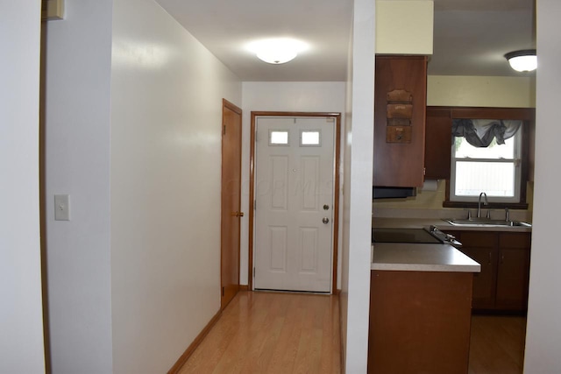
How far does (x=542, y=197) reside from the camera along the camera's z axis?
1387 millimetres

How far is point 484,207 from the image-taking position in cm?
469

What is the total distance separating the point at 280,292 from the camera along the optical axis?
4.89 m

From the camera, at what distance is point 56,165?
207 cm

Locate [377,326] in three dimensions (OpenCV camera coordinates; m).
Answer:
(0.58, 0.83, 2.49)

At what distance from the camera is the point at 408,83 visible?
250 cm

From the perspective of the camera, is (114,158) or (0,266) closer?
(0,266)

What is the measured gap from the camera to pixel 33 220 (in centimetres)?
105

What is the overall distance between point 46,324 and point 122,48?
1.45 meters

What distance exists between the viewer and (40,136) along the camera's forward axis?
206 centimetres

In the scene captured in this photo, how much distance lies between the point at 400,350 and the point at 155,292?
1521mm

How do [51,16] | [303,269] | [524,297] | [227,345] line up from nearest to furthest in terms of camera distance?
1. [51,16]
2. [227,345]
3. [524,297]
4. [303,269]

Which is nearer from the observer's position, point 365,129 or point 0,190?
point 0,190

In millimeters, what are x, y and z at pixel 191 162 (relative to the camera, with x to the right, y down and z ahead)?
(-670, -185, 3146)

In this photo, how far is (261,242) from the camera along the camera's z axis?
491 centimetres

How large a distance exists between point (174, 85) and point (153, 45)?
373mm

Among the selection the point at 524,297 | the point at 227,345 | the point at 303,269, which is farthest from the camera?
the point at 303,269

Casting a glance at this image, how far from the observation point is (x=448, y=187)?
15.6 feet

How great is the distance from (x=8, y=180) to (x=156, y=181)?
5.08 ft

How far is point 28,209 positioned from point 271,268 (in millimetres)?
4015

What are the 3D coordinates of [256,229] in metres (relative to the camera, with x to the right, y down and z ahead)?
(-0.28, 0.49, 4.90)

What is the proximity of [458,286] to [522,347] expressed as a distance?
1.53m

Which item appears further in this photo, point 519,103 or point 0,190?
point 519,103
